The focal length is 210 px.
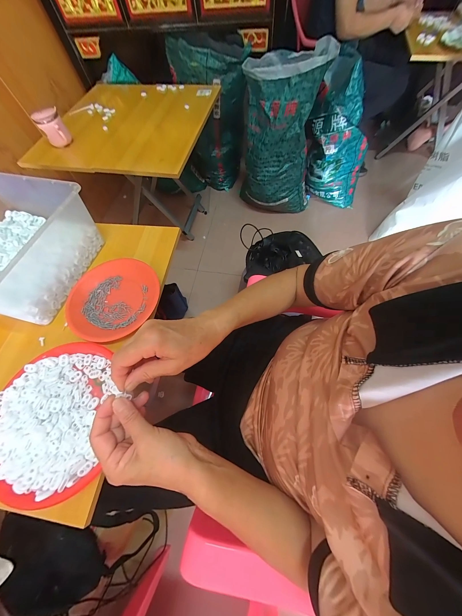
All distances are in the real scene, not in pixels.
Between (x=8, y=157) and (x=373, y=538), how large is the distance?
4.348 feet

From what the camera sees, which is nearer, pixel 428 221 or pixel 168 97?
pixel 428 221

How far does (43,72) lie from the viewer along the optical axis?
2.668ft

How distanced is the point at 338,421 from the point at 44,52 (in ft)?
4.767

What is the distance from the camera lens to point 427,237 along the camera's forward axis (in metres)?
0.208

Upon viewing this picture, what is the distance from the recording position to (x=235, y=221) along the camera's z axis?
3.935ft

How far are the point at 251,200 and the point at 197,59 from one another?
55.0cm

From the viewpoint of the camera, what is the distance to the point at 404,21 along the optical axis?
2.647 ft

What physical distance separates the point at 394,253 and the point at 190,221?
1.061 metres

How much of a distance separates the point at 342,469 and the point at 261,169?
3.475 feet

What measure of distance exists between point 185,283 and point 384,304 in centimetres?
95.6

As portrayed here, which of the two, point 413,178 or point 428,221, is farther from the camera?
point 413,178

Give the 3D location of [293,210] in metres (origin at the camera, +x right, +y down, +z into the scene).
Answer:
(0.343, -0.529, 1.159)

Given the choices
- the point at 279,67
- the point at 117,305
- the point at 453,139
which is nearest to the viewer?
the point at 117,305

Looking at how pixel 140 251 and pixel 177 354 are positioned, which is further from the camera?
pixel 140 251

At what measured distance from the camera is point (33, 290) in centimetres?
44.0

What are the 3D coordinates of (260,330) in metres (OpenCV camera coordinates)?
(0.067, 0.053, 0.488)

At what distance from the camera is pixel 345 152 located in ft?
3.001

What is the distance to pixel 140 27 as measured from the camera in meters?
0.768

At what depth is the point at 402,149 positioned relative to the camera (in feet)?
3.842

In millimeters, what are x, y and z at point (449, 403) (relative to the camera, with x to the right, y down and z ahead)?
(172, 75, 168)

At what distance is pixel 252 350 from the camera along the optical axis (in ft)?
1.613

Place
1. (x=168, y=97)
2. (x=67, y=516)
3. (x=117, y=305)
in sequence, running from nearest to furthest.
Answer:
1. (x=67, y=516)
2. (x=117, y=305)
3. (x=168, y=97)
